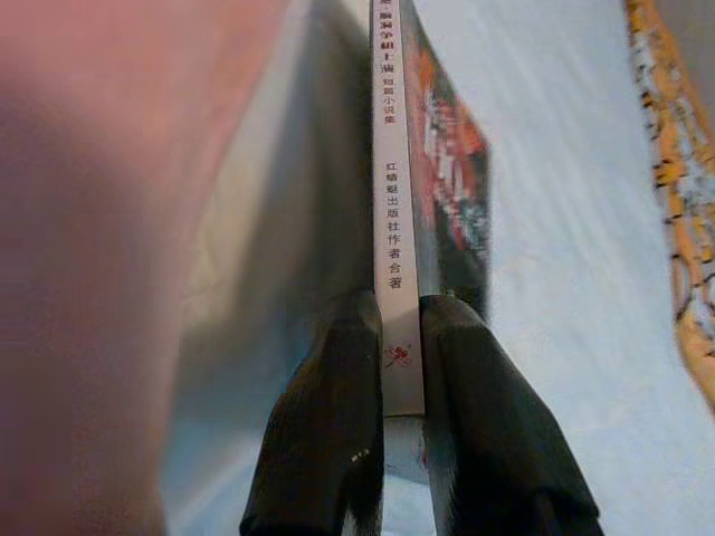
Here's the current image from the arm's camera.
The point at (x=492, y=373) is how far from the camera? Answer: About 6.9cm.
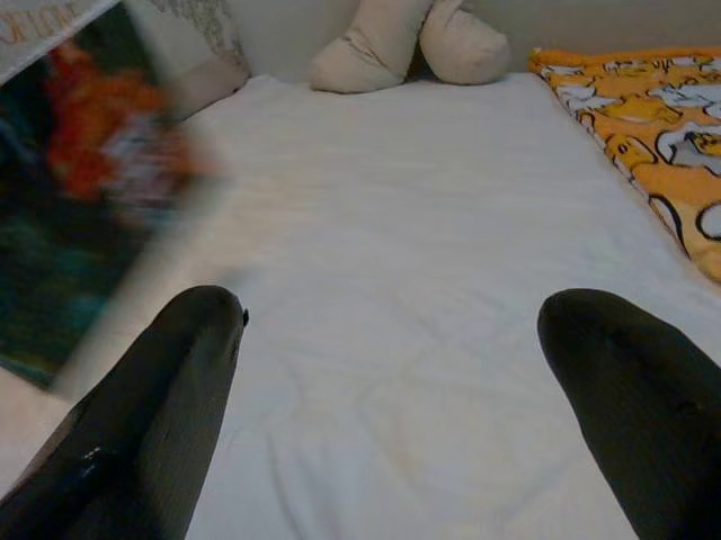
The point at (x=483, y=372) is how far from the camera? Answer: About 32.4cm.
